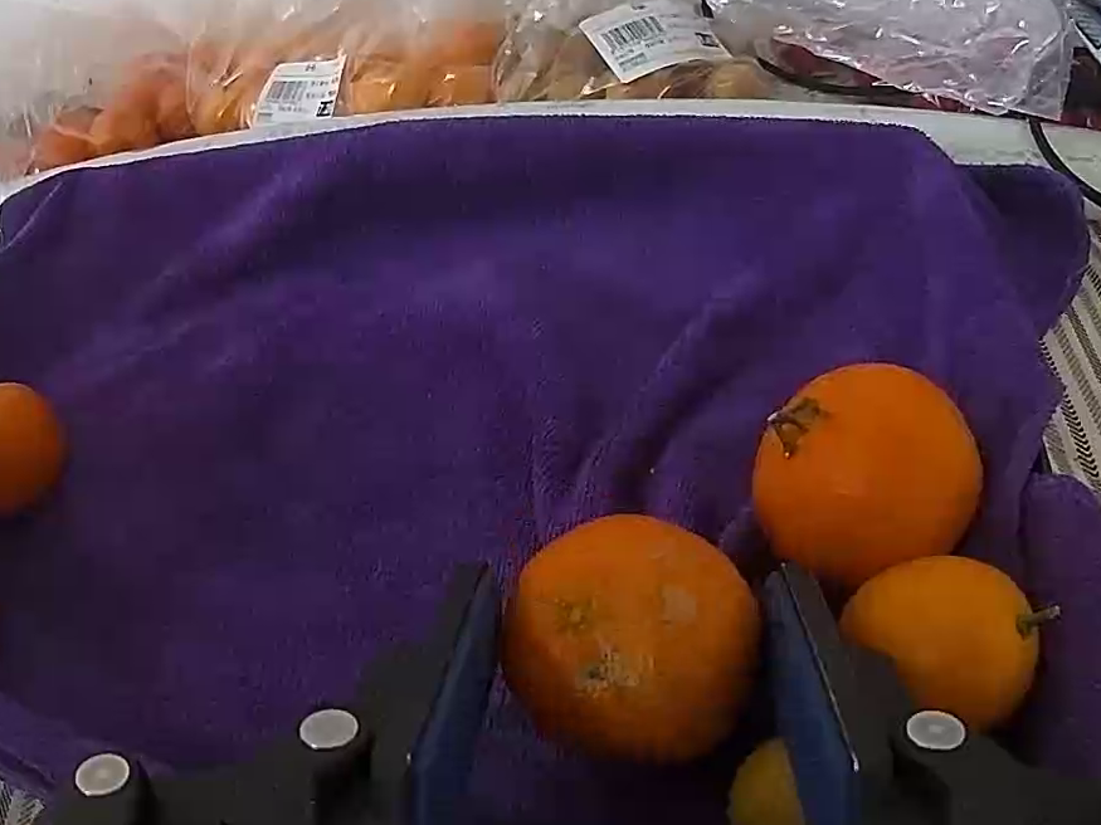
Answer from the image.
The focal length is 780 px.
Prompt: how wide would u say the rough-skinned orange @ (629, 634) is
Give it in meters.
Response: Around 0.037 m across.

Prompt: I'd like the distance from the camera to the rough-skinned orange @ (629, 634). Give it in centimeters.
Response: Roughly 10.3 cm.

